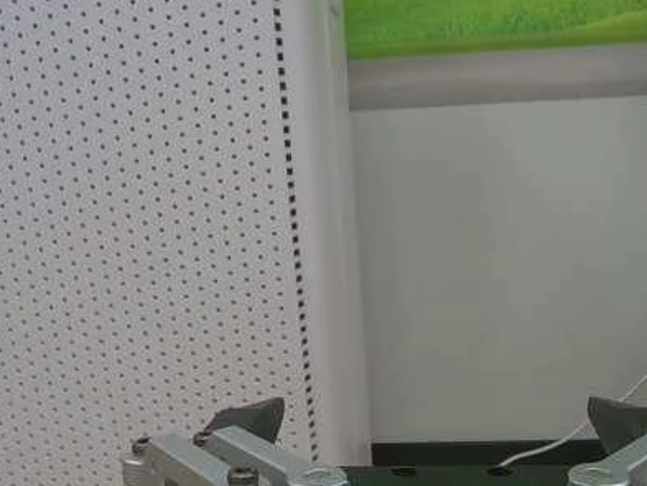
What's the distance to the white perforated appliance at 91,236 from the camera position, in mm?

Depth: 719 mm.

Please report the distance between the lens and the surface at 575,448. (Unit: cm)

Estimated at 117.7 cm.

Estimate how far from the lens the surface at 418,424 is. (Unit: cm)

Roughly 123.2 cm.

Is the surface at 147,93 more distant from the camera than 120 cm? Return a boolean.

False

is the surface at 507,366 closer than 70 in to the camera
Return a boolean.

True

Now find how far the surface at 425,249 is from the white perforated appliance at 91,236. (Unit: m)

It comes to 0.612 m.

